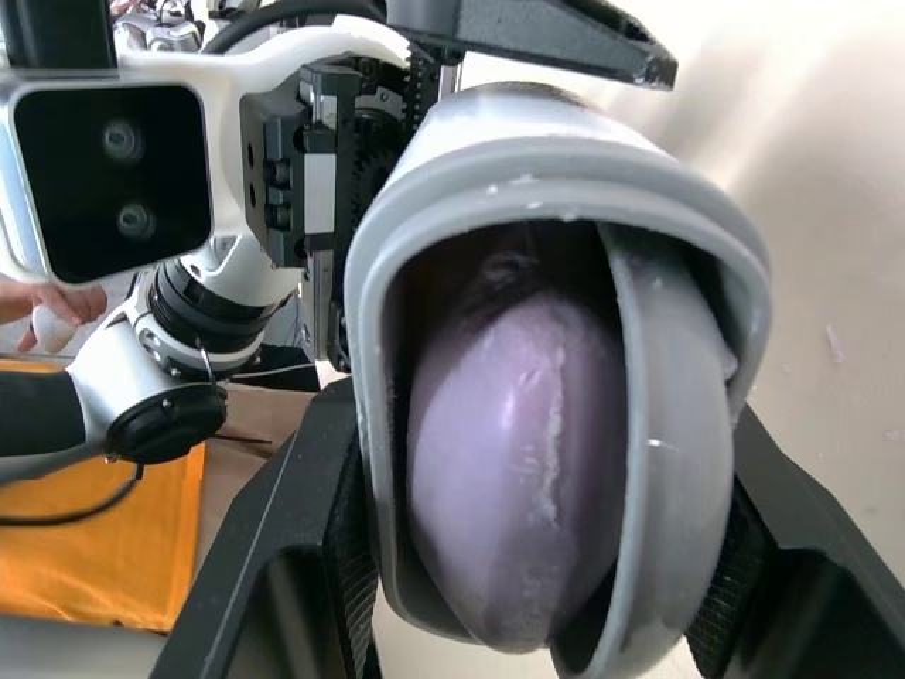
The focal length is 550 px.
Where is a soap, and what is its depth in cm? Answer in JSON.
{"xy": [515, 466], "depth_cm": 5.4}
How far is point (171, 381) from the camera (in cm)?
28.6
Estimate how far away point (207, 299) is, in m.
0.247
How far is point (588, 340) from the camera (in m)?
0.055
